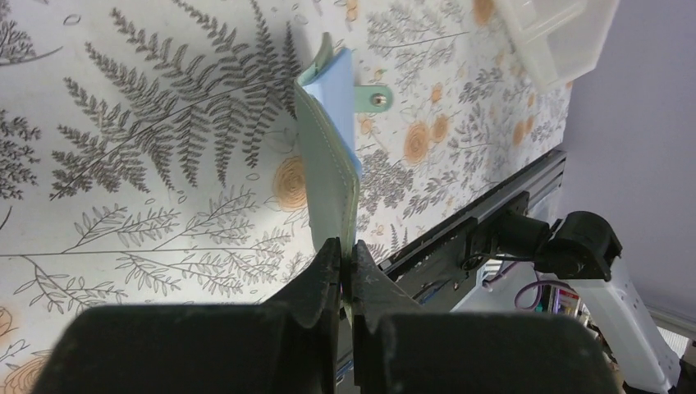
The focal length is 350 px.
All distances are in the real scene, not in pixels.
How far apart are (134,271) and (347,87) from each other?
0.152 meters

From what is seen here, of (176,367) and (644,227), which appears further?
(644,227)

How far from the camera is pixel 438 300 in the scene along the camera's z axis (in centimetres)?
46.2

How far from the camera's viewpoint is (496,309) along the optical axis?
64.9cm

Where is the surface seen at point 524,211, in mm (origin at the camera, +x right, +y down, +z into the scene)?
(300, 18, 601)

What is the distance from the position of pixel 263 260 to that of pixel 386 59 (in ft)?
0.613

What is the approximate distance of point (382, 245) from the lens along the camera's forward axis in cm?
35.0

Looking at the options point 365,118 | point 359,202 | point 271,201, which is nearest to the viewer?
point 271,201

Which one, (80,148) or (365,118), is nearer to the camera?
(80,148)

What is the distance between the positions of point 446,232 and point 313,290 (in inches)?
14.95

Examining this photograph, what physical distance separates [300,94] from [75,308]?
15.6cm

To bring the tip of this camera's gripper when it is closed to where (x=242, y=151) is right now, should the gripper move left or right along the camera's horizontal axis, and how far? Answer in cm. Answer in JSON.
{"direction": "left", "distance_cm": 6.4}

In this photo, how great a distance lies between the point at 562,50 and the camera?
1.510 feet

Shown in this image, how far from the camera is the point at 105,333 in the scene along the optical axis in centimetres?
3.2

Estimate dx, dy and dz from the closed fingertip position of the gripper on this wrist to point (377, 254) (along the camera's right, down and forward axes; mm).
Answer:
(30, 35, 199)

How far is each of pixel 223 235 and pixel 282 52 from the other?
0.399 feet

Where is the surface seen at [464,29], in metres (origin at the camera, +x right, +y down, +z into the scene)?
(0.118, -0.175, 0.358)

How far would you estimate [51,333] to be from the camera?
0.562 ft

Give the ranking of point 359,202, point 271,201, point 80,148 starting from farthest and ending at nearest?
1. point 359,202
2. point 271,201
3. point 80,148

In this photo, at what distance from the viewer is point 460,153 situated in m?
0.414

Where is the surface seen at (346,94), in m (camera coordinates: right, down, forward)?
(-0.002, -0.055, 0.183)

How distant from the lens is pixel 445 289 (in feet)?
1.535

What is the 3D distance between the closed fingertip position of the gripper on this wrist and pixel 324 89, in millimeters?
71

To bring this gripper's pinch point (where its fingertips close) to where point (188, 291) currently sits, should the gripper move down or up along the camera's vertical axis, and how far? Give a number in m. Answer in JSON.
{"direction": "down", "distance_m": 0.037}

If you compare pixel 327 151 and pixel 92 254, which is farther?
pixel 92 254

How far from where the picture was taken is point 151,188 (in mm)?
187

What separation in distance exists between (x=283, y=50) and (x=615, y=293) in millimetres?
486
